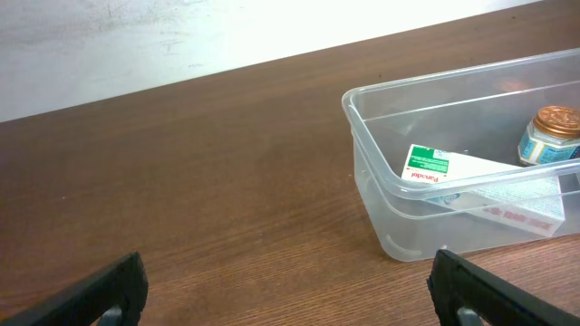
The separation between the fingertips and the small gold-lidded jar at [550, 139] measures 11.7 in.
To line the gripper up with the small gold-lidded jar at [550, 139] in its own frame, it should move 9.3 in right and 1.0 in down.
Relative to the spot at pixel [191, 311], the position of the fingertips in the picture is higher.
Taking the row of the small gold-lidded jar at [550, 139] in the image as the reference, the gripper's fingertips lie below it.
